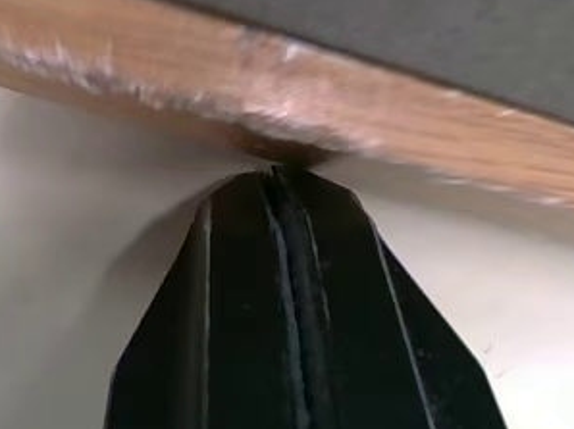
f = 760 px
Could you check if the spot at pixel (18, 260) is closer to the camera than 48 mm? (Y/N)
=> N
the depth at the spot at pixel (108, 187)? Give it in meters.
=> Around 0.096 m
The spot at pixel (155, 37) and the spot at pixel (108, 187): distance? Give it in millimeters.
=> Around 33 mm
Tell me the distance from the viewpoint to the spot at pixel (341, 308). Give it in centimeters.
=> Around 6.8 cm
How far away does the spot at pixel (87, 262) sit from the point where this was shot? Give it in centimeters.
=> Around 9.6 cm
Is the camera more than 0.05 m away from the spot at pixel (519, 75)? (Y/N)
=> Y
